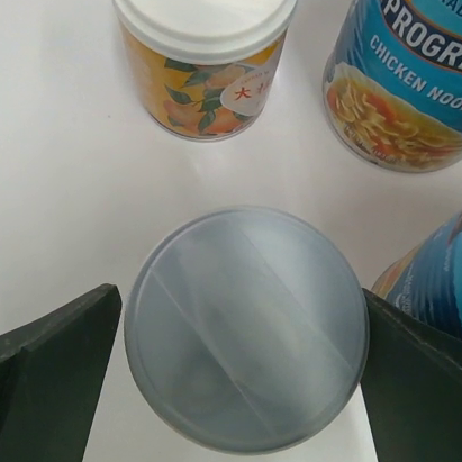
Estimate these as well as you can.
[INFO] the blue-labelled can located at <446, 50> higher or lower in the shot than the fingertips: higher
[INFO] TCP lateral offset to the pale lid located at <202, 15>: 0.3 inches to the left
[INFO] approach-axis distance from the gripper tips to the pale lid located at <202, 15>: 2.6 inches
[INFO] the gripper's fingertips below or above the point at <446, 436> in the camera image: above
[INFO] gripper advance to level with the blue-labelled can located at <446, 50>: 1.8 inches
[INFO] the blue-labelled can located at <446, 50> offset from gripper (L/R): 2.6 inches to the right
